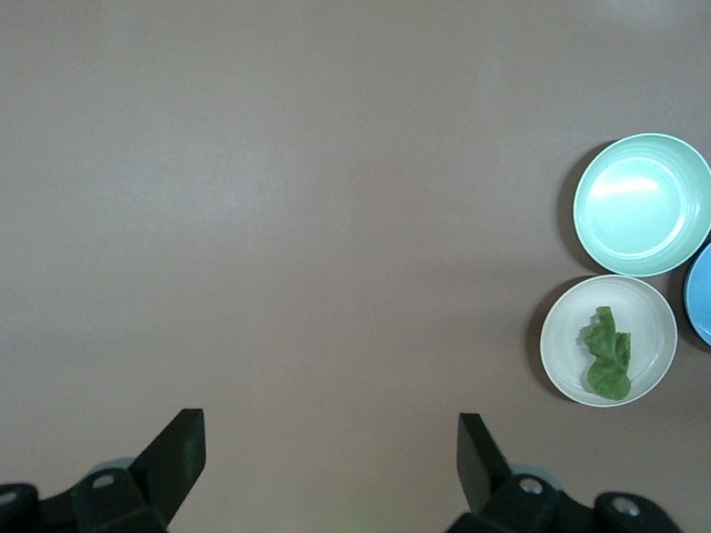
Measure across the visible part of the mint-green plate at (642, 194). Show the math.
True size ≈ 19.6 cm
Edge pixels: (642, 134), (642, 275)
Apparent size = 275 - 134 = 141 px
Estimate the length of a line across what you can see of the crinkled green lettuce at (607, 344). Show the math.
True size ≈ 13.6 cm
Edge pixels: (607, 307), (607, 398)
Apparent size = 398 - 307 = 91 px
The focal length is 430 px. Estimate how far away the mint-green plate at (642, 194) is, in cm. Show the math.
Distance from the camera = focal length × true size / apparent size = 430 × 19.6 / 141 = 59.8 cm
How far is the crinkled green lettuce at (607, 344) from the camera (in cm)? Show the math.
Distance from the camera = focal length × true size / apparent size = 430 × 13.6 / 91 = 64.3 cm
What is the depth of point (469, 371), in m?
0.649
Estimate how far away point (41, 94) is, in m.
0.603
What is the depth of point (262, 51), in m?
0.594
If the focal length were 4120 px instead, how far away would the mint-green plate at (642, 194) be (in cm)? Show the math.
Distance from the camera = focal length × true size / apparent size = 4120 × 19.6 / 141 = 572.7 cm
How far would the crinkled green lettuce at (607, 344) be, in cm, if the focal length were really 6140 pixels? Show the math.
Distance from the camera = focal length × true size / apparent size = 6140 × 13.6 / 91 = 917.6 cm
